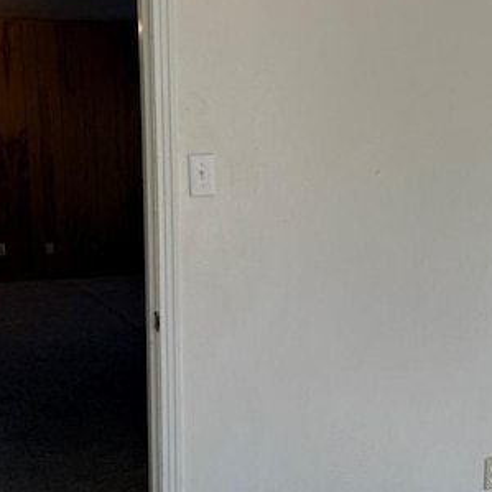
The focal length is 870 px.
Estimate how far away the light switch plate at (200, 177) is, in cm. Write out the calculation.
Edges: (201, 153), (203, 196)
Real span: about 11.9 cm
Apparent span = sqrt((203 - 201)^2 + (196 - 153)^2) = 43 px
Distance from the camera = focal length * real span / apparent span = 870 * 11.9 / 43 = 240.8 cm
